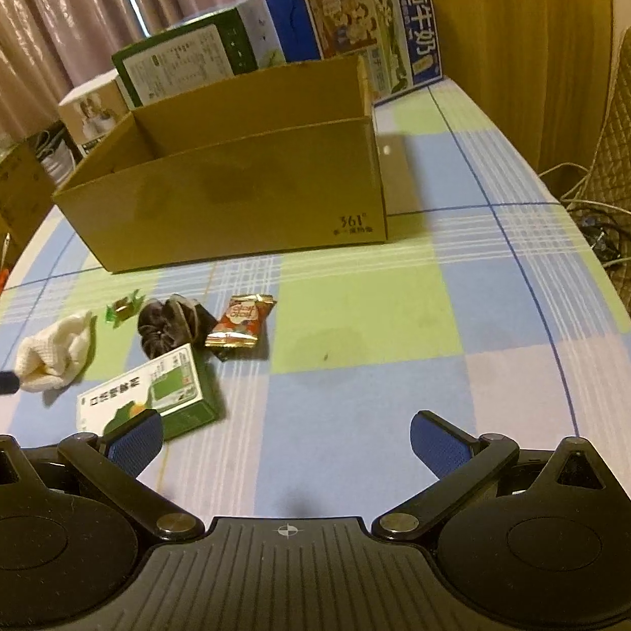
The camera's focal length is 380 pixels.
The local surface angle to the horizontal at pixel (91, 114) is 89 deg.
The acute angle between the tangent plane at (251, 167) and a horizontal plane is 88 deg.
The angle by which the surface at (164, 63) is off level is 89 deg.
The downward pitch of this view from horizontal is 50 deg.
